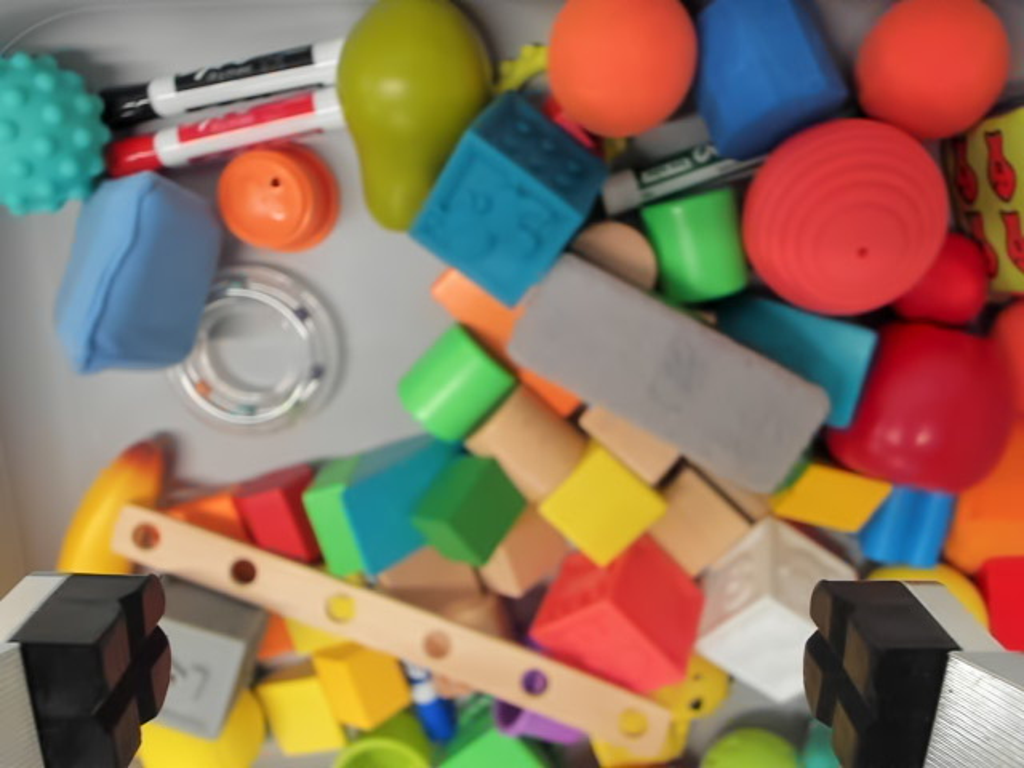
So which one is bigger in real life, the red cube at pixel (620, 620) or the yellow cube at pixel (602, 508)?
red cube
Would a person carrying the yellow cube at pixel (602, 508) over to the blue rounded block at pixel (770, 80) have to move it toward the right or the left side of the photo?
right
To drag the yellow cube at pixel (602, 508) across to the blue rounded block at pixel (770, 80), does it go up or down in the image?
up
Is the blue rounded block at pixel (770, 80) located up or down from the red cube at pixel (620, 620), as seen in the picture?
up
